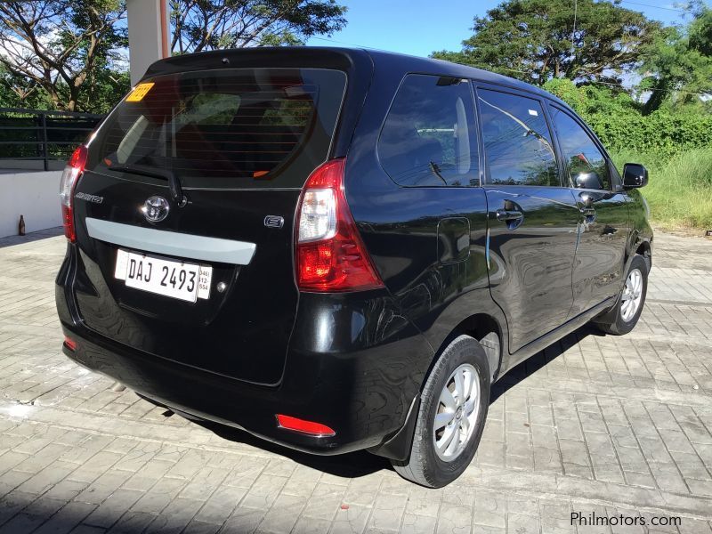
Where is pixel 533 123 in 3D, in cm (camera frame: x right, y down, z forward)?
(101, -82, 362)

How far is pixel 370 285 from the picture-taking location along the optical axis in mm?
2240

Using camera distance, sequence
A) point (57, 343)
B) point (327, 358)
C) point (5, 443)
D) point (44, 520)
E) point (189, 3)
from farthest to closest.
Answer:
point (189, 3) → point (57, 343) → point (5, 443) → point (44, 520) → point (327, 358)

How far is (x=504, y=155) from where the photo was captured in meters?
3.21

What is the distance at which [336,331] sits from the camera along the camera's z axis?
218cm

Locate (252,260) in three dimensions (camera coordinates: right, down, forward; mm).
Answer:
(-369, -24, 2271)

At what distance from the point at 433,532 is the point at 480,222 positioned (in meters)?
1.31

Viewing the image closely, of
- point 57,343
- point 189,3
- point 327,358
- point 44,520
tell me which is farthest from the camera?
point 189,3

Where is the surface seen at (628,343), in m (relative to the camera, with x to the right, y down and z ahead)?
(2.23, 0.62, 5.20)

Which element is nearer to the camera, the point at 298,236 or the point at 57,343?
the point at 298,236

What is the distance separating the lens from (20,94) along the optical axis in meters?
30.0

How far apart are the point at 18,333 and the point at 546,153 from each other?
4.01 meters

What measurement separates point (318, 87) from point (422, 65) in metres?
0.59

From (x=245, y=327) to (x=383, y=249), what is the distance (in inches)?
22.4

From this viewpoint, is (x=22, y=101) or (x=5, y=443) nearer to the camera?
(x=5, y=443)

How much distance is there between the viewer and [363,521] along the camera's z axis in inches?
104

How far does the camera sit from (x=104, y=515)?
2.62m

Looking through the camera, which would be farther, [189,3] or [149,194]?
[189,3]

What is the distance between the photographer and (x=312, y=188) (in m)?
2.20

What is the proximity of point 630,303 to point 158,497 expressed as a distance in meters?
4.11

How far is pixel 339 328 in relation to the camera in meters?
2.18

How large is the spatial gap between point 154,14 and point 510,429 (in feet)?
25.6

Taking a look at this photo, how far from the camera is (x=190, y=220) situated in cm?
240
